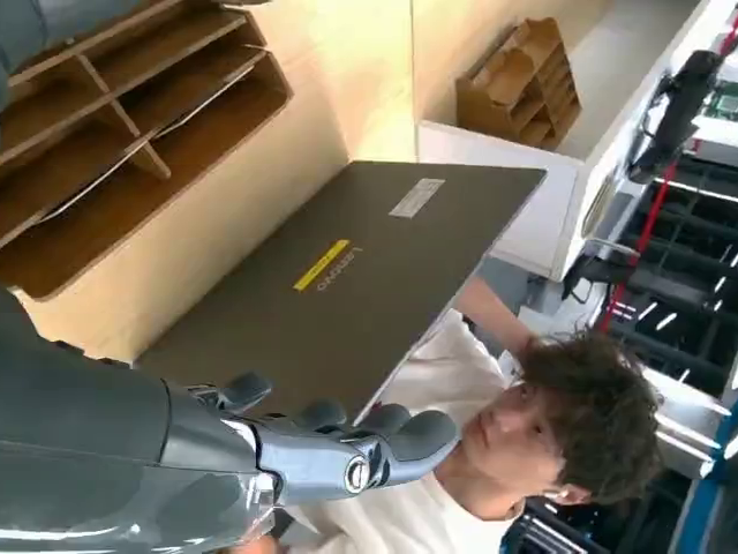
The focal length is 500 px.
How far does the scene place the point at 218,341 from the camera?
1.462ft

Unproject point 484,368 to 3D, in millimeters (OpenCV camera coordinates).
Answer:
(194, 156, 864)

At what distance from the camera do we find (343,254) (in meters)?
0.49

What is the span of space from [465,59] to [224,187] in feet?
1.60

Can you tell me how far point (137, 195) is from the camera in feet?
0.90

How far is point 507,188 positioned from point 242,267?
28.0 cm

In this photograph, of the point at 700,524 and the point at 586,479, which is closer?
the point at 586,479

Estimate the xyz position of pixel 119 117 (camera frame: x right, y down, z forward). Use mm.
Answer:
(-134, -86, 257)

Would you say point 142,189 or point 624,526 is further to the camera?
point 624,526

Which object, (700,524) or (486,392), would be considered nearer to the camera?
(486,392)

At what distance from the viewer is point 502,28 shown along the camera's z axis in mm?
844

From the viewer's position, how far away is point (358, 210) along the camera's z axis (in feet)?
1.78

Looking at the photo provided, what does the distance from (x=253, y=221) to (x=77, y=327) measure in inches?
8.11

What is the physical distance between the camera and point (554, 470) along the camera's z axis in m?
0.68

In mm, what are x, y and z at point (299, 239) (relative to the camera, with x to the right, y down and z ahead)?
(-76, -40, 537)

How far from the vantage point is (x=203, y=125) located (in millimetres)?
307

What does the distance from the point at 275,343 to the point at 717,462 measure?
658.5 centimetres

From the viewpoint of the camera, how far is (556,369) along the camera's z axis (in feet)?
2.22

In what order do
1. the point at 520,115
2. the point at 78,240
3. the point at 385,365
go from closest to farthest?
the point at 78,240
the point at 385,365
the point at 520,115

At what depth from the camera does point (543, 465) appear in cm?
68.7

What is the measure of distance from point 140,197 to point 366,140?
42.2cm

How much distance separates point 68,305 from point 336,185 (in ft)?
1.09

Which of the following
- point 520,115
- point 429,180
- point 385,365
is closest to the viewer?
point 385,365
